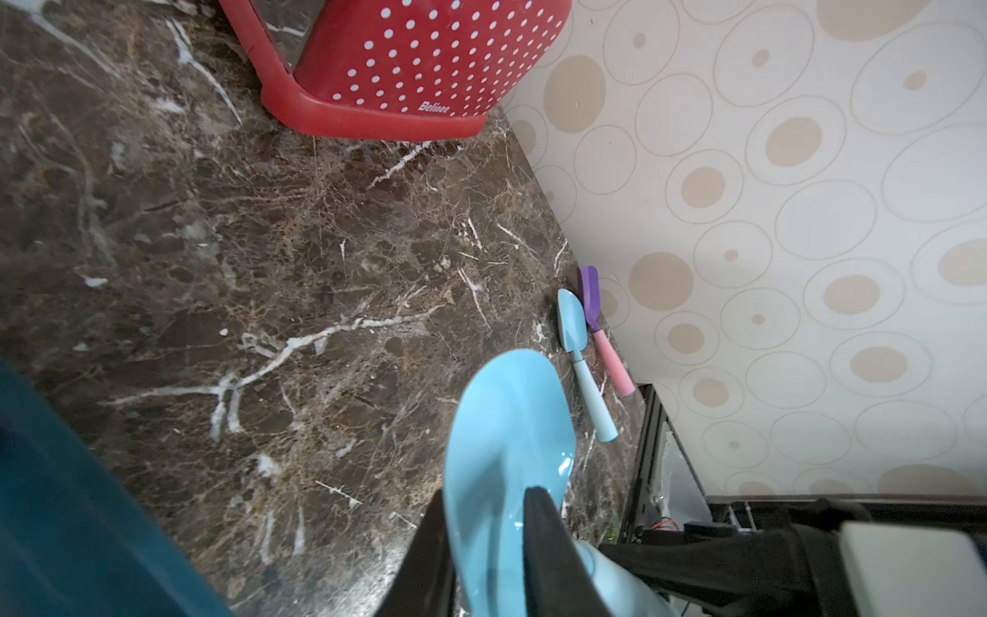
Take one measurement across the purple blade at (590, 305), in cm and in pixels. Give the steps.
Physical size ≈ 9.8 cm
Edge pixels: (586, 266), (593, 330)
Size in pixels = √((593 - 586)² + (330 - 266)²) = 64 px
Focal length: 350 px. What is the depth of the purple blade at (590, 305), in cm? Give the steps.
Distance from the camera = focal length × physical size / size in pixels = 350 × 9.8 / 64 = 53.6 cm
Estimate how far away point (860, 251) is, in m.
0.48
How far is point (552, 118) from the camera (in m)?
0.61
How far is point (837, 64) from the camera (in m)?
0.43
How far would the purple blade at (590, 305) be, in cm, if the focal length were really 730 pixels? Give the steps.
Distance from the camera = focal length × physical size / size in pixels = 730 × 9.8 / 64 = 111.8 cm
